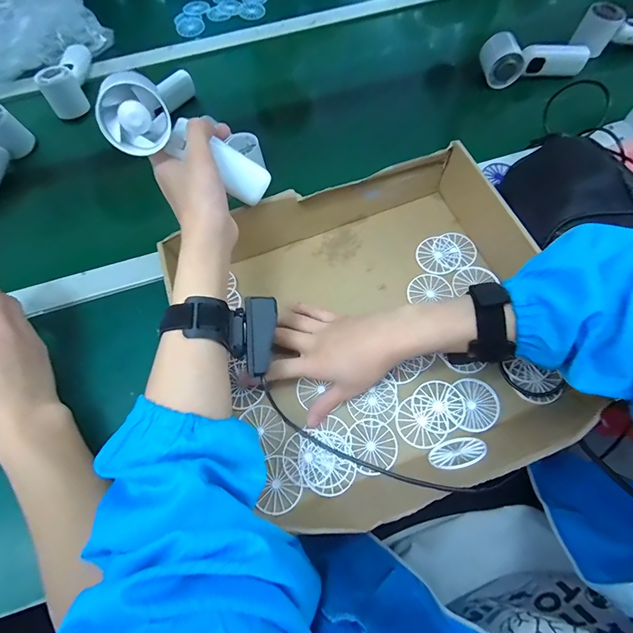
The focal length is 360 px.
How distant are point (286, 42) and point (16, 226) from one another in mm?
560

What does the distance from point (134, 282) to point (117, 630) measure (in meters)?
0.371

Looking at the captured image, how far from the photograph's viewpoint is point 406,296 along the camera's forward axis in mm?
417

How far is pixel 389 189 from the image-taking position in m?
0.442

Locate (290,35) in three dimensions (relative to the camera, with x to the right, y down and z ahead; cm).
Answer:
(-4.7, -51.4, 66.3)

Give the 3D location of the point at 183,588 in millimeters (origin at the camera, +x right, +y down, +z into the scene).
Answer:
(-68, 138, 184)

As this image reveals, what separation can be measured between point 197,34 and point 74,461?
2.476ft

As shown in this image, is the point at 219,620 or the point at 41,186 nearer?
the point at 219,620

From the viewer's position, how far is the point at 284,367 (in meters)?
0.354

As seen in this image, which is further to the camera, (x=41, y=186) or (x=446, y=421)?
(x=41, y=186)

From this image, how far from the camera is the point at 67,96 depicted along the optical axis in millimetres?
574

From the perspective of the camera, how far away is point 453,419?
1.161ft

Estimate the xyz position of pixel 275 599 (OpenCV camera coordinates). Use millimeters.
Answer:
(-24, 163, 209)

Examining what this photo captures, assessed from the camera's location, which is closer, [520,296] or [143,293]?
[520,296]

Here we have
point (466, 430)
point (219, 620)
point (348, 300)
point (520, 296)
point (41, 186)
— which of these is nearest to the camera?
point (219, 620)

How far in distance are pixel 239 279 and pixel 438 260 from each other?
0.240 meters

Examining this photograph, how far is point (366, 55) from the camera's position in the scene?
2.151 feet

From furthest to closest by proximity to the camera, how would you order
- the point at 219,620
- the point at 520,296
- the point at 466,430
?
the point at 466,430 → the point at 520,296 → the point at 219,620

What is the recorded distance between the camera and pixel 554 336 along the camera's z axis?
0.872 ft

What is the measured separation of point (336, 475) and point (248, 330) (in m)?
0.160

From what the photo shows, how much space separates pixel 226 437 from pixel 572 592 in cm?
30.2

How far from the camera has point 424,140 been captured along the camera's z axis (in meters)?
0.738

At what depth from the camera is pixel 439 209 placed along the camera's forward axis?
467 mm
